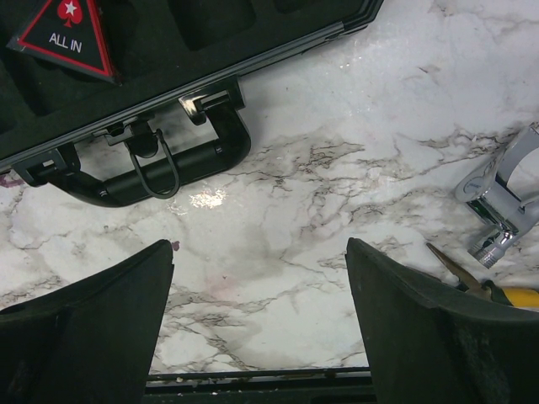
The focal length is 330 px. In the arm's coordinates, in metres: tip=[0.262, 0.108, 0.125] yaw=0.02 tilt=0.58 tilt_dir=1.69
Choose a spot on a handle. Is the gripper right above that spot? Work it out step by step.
Handle: at (212, 157)
Going straight down, the gripper lands at: (274, 187)
Error right in the picture ≈ -0.040 m
Error up in the picture ≈ 0.028 m
Picture right, in the arm's axes = (cos(yaw), sin(yaw)) = (cos(0.02), sin(0.02)) = (1.000, 0.020)
Picture up, in the arm's axes = (-sin(yaw), cos(yaw)) = (-0.020, 1.000)
Move = error right · picture right + error up · picture up = -0.040 · (1.000, 0.020) + 0.028 · (-0.020, 1.000) = (-0.041, 0.027) m
Target = tip + move = (0.262, 0.108) + (-0.041, 0.027) = (0.221, 0.135) m
Length of the move = √((-0.041)² + 0.027²) = 0.049 m
Lined up (within 0.02 m)? 0.049 ≥ 0.02, so no
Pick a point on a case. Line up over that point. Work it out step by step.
Case: at (180, 50)
Going straight down, the gripper lands at: (274, 187)
Error right in the picture ≈ -0.046 m
Error up in the picture ≈ 0.092 m
Picture right, in the arm's axes = (cos(yaw), sin(yaw)) = (cos(0.02), sin(0.02)) = (1.000, 0.020)
Picture up, in the arm's axes = (-sin(yaw), cos(yaw)) = (-0.020, 1.000)
Move = error right · picture right + error up · picture up = -0.046 · (1.000, 0.020) + 0.092 · (-0.020, 1.000) = (-0.048, 0.091) m
Target = tip + move = (0.262, 0.108) + (-0.048, 0.091) = (0.214, 0.199) m
Length of the move = √((-0.048)² + 0.091²) = 0.103 m
Lined up already (within 0.02 m)? 0.103 ≥ 0.02, so no
